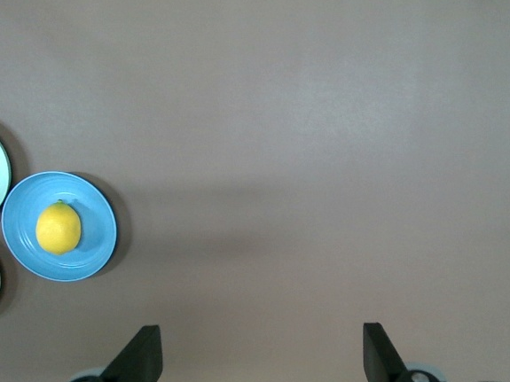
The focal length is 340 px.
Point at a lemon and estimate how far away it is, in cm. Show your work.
Position in the image: (58, 229)
Endpoints: (47, 207), (69, 251)
Size in pixels = √((69 - 47)² + (251 - 207)²) = 49 px
Actual size ≈ 8.0 cm
Depth = focal length · actual size / size in pixels = 340 · 8.0 / 49 = 55.5 cm
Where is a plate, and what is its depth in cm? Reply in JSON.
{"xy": [88, 255], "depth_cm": 61.2}
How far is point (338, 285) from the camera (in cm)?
63.8
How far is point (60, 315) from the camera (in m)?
0.650
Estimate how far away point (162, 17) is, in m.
0.557
